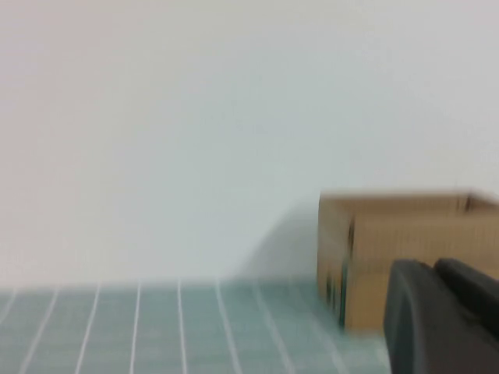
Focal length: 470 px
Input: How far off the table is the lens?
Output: 28.1 cm.
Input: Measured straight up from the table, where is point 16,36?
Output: 29.9 cm.
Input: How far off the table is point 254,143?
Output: 18.4 cm.
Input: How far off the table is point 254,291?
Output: 0.0 cm.
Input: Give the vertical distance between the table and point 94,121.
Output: 20.8 cm.
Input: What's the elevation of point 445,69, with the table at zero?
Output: 27.6 cm.
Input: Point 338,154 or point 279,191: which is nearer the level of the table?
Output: Point 279,191.
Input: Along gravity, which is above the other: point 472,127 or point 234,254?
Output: Point 472,127.
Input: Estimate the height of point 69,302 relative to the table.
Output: 0.0 cm.
